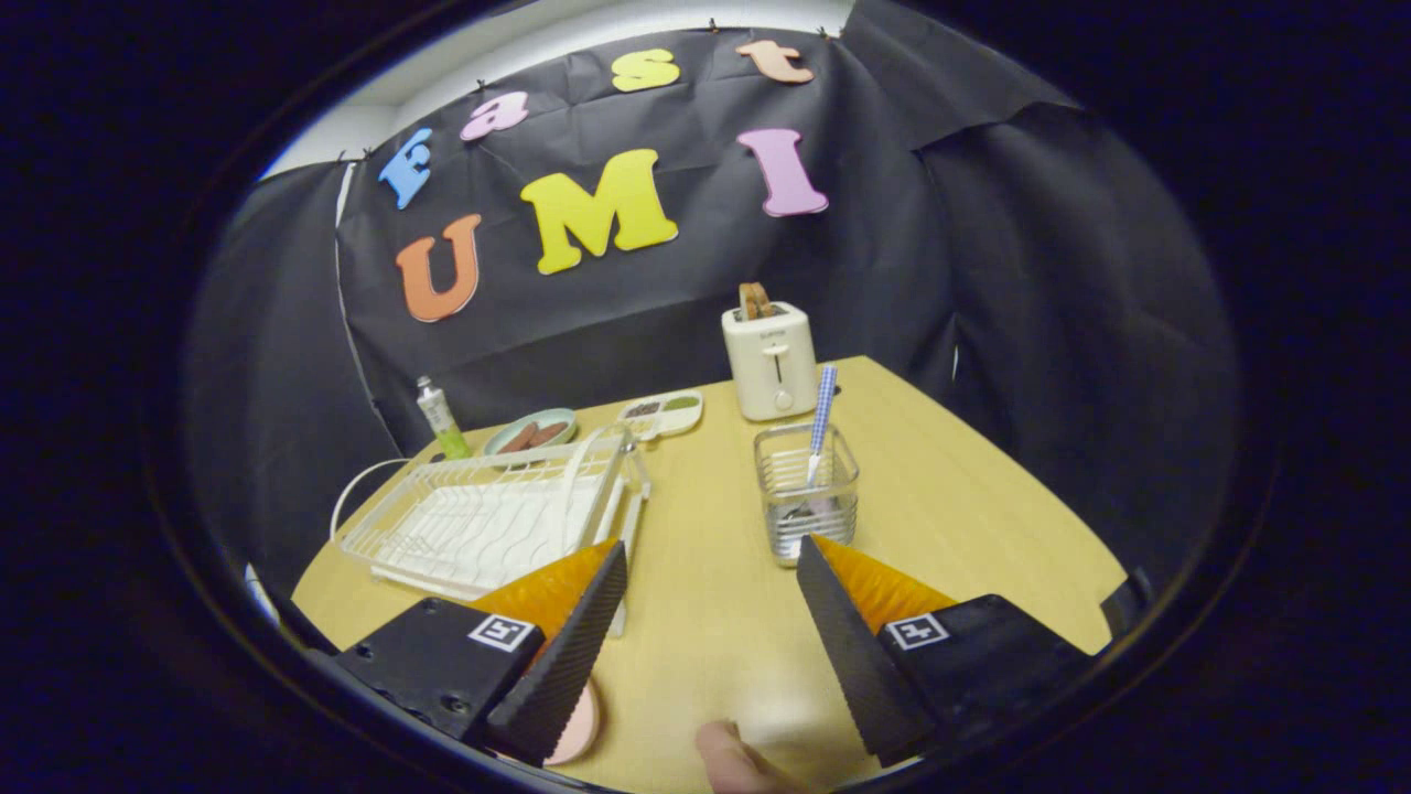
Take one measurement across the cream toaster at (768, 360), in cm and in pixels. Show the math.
Actual size ≈ 12.1 cm
Endpoints: (731, 367), (813, 353)
Size in the image = √((813 - 731)² + (367 - 353)²) = 83 px
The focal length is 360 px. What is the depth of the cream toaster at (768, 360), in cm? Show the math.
Depth = focal length · actual size / size in the image = 360 · 12.1 / 83 = 52.5 cm
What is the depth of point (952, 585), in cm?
19.7
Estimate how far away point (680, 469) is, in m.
0.467
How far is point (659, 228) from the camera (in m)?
0.715
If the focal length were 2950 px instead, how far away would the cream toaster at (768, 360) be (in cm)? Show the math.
Depth = focal length · actual size / size in the image = 2950 · 12.1 / 83 = 430.1 cm
